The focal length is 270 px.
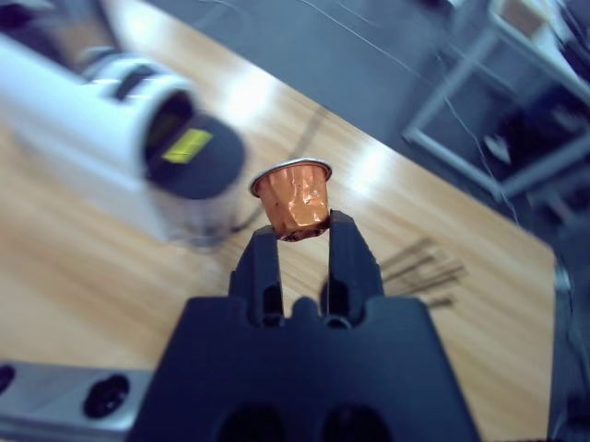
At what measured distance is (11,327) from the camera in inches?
11.67

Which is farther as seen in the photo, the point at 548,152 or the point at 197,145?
the point at 548,152

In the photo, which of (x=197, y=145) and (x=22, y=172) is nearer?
(x=197, y=145)

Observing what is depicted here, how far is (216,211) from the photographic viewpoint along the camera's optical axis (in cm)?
28.4

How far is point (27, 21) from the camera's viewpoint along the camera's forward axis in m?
0.217

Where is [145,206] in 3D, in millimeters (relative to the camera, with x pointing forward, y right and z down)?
(295, -170, -30)

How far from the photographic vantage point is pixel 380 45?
210.1 centimetres

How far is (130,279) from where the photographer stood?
1.156ft

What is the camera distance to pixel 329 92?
5.695ft

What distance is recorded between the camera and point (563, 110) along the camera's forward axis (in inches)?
58.86

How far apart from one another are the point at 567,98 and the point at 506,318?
1.944 metres

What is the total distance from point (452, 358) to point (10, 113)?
64.4 cm

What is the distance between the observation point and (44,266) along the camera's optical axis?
329mm

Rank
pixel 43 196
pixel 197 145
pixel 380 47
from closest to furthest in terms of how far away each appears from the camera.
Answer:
1. pixel 197 145
2. pixel 43 196
3. pixel 380 47

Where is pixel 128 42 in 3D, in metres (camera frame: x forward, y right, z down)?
(0.498, -0.323, -0.355)

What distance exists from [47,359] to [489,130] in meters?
2.597

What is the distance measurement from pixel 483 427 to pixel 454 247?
298 mm

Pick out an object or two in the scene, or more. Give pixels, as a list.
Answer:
- orange capsule [292, 197]
